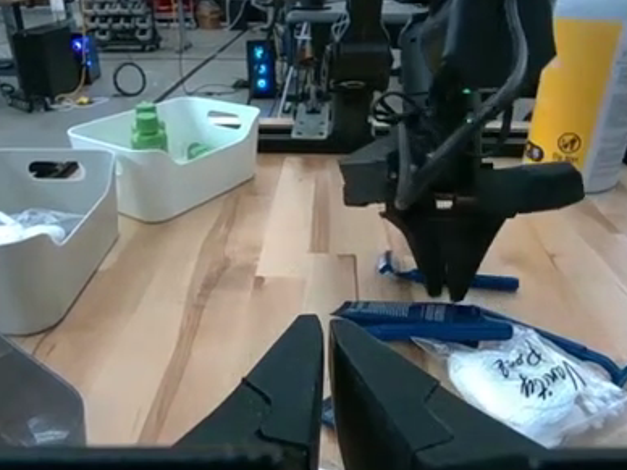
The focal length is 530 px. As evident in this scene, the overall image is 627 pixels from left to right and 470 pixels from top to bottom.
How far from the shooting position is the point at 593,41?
55.9 centimetres

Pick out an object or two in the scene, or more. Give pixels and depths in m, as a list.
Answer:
- white crinkly packet (529, 386): 0.289 m

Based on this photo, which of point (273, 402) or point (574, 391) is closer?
point (273, 402)

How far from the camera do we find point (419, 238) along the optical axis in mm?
353

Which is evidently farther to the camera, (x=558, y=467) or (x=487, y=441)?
(x=487, y=441)

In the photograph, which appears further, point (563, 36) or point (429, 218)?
point (563, 36)

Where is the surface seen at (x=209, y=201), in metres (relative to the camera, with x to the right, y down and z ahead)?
(-0.112, -0.036, 0.554)

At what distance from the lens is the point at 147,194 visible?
0.492m

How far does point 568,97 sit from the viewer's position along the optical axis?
595mm

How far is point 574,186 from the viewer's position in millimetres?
328

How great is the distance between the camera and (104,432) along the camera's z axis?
0.290 m

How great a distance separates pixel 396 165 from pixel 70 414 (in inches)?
9.44

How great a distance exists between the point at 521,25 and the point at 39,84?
3607 mm

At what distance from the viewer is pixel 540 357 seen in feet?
1.014

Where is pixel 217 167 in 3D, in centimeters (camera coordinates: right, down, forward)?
(-10.2, -7.1, 54.3)

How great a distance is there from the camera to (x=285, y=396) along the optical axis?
70mm

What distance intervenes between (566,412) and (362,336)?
232 mm

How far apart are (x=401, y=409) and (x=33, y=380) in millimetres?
240
